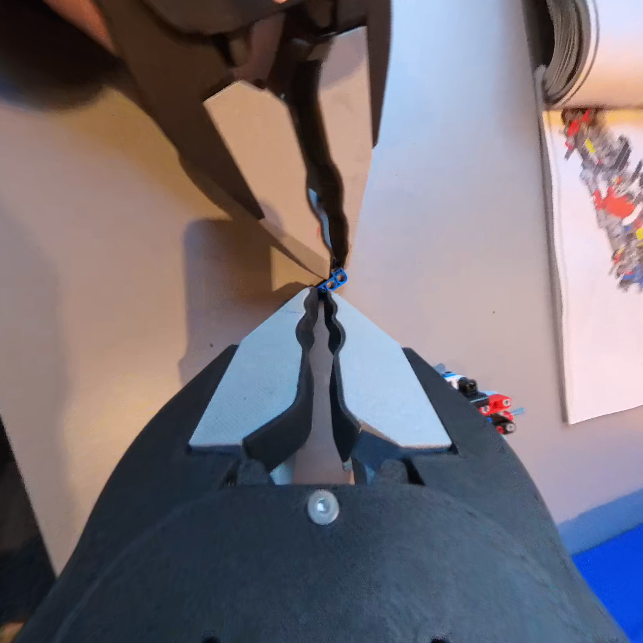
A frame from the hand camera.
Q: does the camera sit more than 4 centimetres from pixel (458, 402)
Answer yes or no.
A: yes
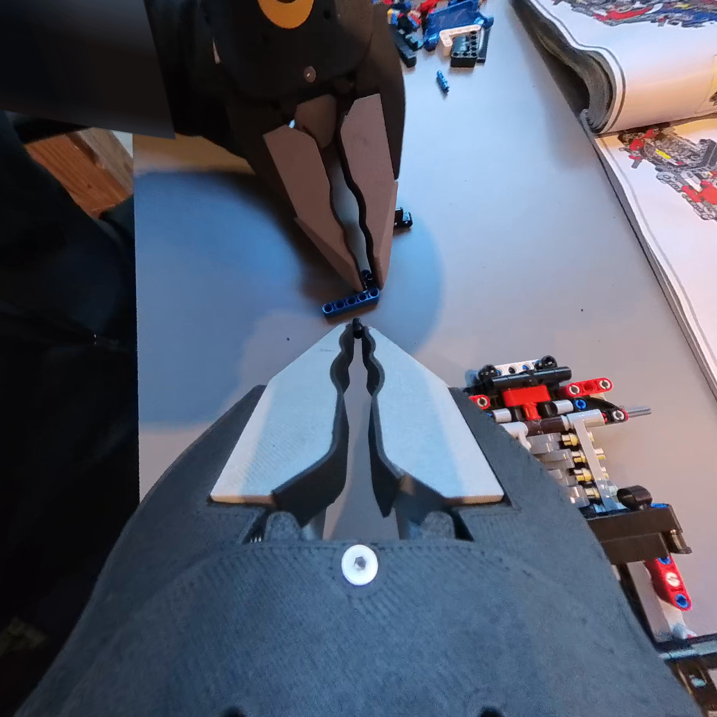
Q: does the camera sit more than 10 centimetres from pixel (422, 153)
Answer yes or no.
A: yes
